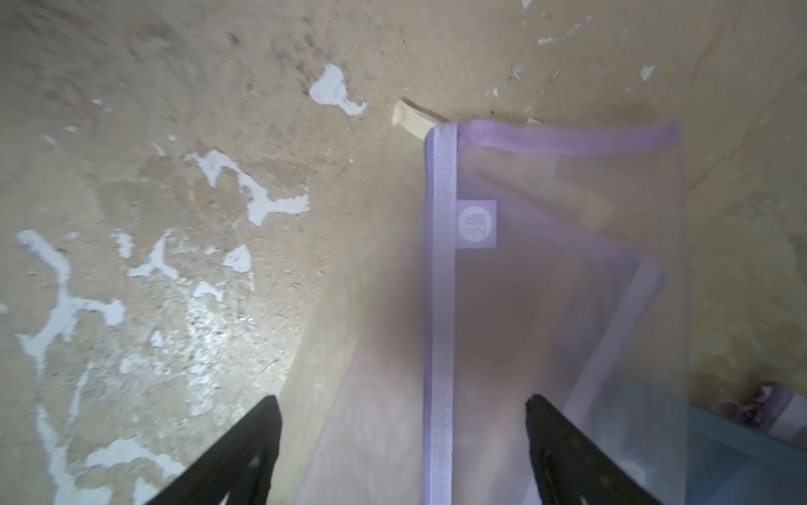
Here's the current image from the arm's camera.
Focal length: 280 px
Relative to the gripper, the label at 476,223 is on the right.
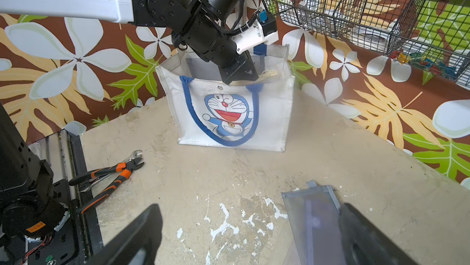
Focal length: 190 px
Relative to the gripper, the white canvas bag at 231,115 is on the left.
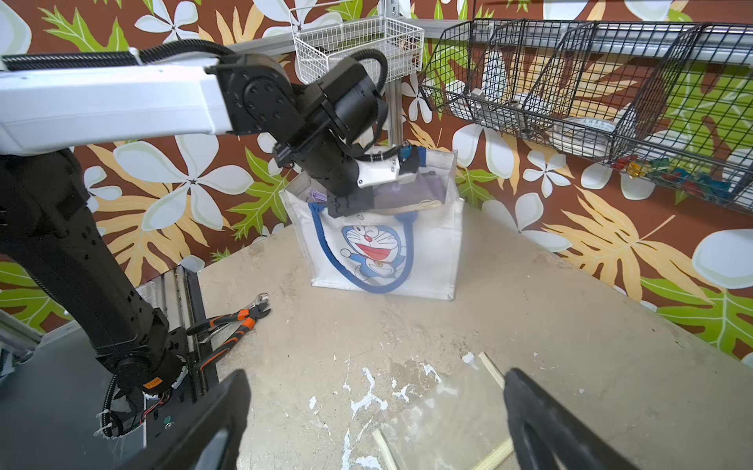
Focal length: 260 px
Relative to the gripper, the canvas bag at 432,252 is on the right.
